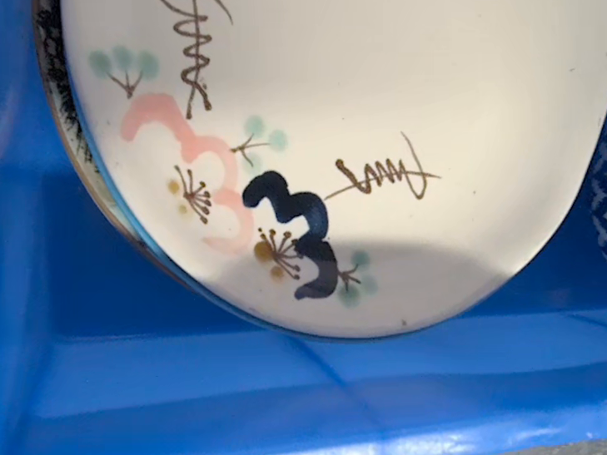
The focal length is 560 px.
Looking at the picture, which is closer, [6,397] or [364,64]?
[6,397]

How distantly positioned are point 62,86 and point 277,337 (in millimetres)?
113

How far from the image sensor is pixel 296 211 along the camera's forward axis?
7.97 inches

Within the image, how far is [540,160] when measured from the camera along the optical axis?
0.225 m

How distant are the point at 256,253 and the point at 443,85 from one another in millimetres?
94

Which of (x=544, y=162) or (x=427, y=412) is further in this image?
(x=544, y=162)

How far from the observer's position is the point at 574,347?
233 mm

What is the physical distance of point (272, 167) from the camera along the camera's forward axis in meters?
0.199

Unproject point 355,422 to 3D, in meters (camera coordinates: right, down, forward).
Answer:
(0.014, 0.051, 0.155)

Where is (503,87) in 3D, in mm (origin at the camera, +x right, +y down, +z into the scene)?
(76, -50, 225)

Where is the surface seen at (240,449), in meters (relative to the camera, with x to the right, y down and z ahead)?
(-0.016, 0.053, 0.140)

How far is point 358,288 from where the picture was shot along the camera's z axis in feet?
0.675

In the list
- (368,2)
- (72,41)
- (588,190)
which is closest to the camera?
(72,41)

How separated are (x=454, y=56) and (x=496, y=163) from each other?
0.137 ft

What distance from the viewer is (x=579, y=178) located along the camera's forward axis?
225mm

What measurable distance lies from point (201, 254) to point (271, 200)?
32mm

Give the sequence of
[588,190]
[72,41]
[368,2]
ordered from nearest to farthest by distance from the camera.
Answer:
1. [72,41]
2. [368,2]
3. [588,190]

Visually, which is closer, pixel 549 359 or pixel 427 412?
pixel 427 412

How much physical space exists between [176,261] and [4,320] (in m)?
0.056

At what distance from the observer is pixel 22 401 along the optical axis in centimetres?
14.8

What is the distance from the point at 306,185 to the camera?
8.01 inches

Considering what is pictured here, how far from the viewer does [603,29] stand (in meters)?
0.224

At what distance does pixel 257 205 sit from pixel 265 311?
35mm
